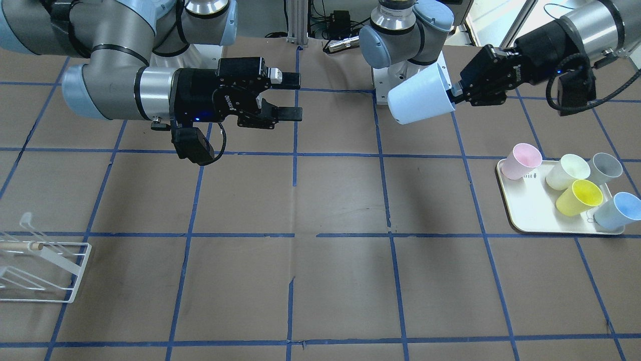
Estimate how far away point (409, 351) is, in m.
0.737
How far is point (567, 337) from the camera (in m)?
0.766
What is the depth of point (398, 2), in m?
0.822
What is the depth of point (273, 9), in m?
2.336
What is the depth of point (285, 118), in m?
0.546
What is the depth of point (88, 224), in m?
0.839
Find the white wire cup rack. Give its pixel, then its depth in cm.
(36, 266), 78.2 cm
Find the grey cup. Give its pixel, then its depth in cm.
(603, 167), 93.2 cm
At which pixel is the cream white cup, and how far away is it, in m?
(562, 173), 0.895 m
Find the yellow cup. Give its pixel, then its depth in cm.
(583, 195), 89.2 cm
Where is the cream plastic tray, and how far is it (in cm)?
(530, 202), 92.8 cm
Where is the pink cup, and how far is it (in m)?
(524, 158), 0.942 m
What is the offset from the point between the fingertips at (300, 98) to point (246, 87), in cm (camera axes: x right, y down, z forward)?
-7.2, -0.7, -3.1
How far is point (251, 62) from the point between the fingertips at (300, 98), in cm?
9.4
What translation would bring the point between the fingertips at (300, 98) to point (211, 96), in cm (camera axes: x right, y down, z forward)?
-11.8, 0.6, -3.8
